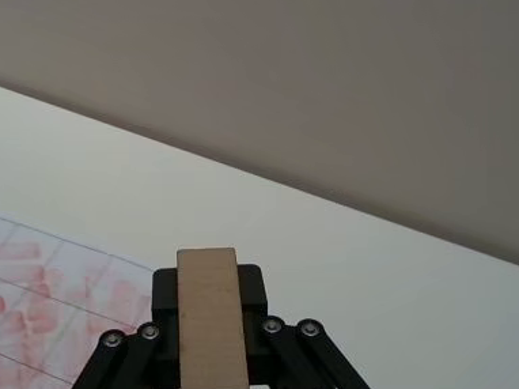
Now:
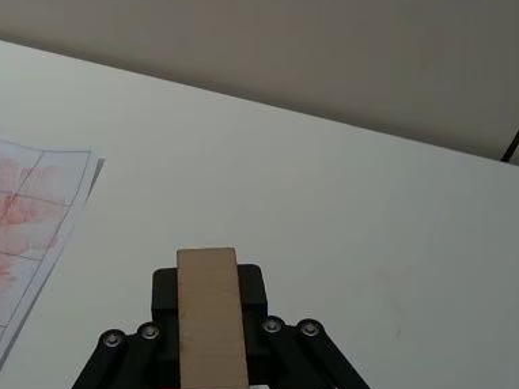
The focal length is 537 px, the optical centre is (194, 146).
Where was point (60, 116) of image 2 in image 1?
[181, 233]
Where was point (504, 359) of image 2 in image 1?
out of view
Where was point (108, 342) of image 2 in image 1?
on the gripper
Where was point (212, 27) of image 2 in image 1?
[353, 147]
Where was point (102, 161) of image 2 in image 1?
hidden
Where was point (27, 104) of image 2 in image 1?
[147, 215]
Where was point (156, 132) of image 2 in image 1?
[286, 263]
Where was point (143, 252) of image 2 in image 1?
out of view
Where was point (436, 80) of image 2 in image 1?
out of view
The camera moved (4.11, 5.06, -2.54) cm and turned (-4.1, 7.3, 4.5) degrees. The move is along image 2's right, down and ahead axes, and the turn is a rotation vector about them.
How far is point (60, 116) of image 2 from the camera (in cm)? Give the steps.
Match in image 1: (181, 233)
Lens distortion: small
With the camera's turn undone = (181, 233) rotated by (4.1, -7.3, -4.5) degrees = (118, 198)
Disparity in y = 198 - 116 = 82 px
Pixels from centre = 198 - 146 = 52 px
Depth = (focal length * move down - pixels from centre * move ahead) / disparity = (537 * 5.06 - 52 * (-2.54)) / 82 = (2717.22 - (-132.08)) / 82 = 2849.3 / 82 = 34.7 cm
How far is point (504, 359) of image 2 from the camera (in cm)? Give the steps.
Match in image 1: out of view, so can't triangulate
Depth by eye ≈ 24.9 cm
